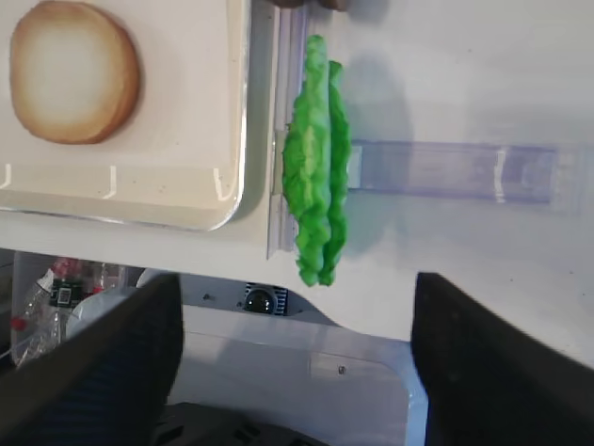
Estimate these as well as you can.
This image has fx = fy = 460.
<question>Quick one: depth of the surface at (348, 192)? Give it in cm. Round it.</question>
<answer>30 cm</answer>
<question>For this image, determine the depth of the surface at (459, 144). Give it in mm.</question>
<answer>277 mm</answer>
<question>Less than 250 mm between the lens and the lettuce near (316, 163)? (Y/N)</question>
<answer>Y</answer>
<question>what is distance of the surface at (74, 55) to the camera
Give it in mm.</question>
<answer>311 mm</answer>
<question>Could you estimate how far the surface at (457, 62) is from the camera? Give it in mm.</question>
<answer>270 mm</answer>
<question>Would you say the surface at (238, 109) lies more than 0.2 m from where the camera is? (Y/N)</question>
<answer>Y</answer>
